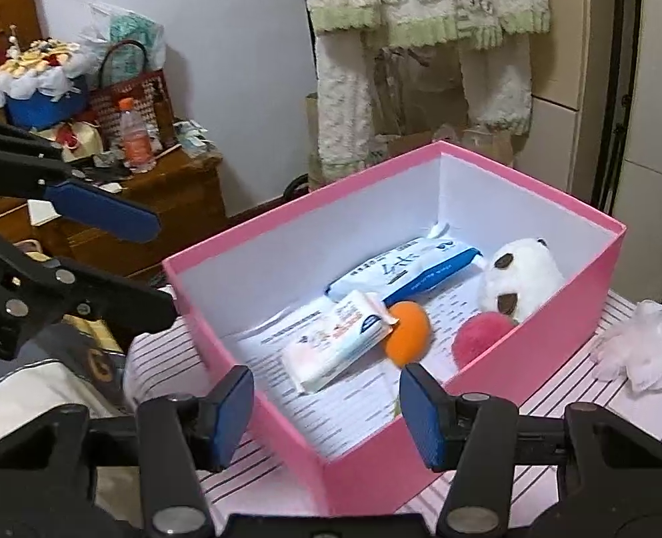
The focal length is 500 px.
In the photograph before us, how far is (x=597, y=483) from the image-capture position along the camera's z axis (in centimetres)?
6.4

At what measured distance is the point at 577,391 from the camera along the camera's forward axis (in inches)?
13.36

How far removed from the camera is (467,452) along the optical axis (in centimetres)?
8.3

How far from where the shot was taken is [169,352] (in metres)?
0.414

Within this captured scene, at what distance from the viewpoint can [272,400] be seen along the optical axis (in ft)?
1.188

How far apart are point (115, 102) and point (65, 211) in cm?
105.4

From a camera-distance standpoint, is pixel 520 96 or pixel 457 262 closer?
pixel 457 262

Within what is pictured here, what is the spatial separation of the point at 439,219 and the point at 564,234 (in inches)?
6.08

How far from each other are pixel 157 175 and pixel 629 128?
1017 mm

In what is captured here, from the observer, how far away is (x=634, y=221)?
0.959 m

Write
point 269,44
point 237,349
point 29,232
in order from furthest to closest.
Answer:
point 269,44, point 29,232, point 237,349

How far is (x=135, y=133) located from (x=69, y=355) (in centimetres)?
50.8

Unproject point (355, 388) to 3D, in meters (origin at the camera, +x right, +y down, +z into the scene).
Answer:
(0.019, 0.089, 0.365)

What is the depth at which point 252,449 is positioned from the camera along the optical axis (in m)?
0.330

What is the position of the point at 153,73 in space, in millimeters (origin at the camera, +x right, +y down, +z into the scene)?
(-456, -502, 1152)

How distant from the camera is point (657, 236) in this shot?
36.61 inches

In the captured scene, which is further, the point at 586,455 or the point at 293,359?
the point at 293,359

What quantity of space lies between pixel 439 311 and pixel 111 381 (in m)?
0.689

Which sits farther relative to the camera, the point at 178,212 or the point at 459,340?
the point at 178,212

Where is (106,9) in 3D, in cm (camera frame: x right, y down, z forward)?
(-57.1, -66.1, 105.1)

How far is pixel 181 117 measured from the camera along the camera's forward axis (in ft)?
4.432

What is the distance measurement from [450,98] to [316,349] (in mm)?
1158

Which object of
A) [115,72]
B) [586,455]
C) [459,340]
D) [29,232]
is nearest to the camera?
[586,455]
